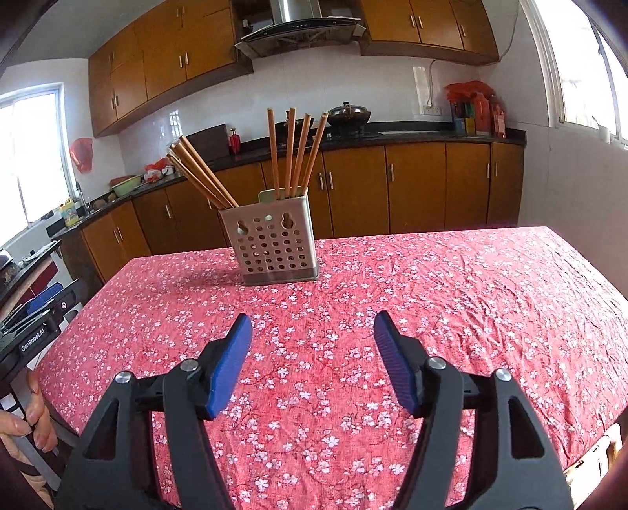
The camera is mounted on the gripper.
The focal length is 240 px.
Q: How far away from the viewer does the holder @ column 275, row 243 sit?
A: 0.37 meters.
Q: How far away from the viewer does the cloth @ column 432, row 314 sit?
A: 0.29 meters.
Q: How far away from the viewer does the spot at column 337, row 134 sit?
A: 1.50 meters.
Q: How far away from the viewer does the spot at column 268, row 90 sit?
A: 1.62 meters.
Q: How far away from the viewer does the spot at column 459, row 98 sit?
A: 1.40 meters.
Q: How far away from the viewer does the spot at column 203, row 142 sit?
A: 1.77 meters.
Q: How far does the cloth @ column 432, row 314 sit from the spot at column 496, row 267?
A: 0.19 meters.
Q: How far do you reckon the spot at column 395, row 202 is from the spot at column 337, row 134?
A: 0.60 meters.
